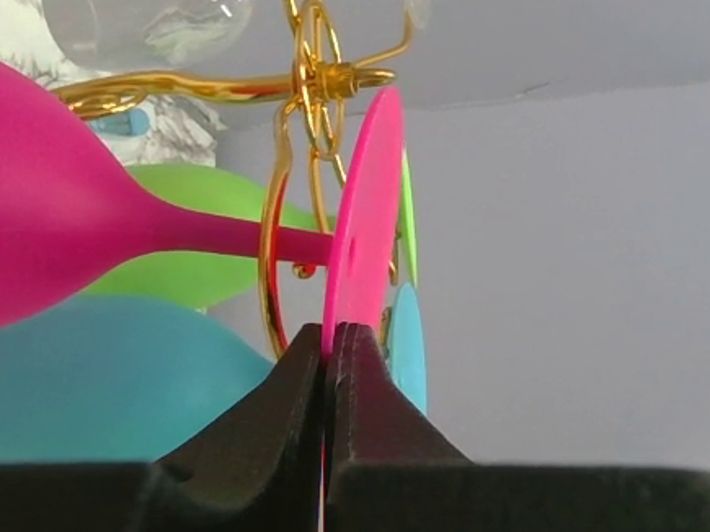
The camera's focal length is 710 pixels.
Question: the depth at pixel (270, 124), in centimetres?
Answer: It's roughly 97 centimetres from the lens.

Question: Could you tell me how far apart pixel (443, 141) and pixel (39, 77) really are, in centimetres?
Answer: Close to 48 centimetres.

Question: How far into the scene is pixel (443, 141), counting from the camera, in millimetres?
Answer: Depth: 891 millimetres.

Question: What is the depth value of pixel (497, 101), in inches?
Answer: Estimated at 35 inches.

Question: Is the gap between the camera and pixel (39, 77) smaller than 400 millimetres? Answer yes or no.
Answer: no

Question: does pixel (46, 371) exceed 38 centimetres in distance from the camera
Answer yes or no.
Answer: no

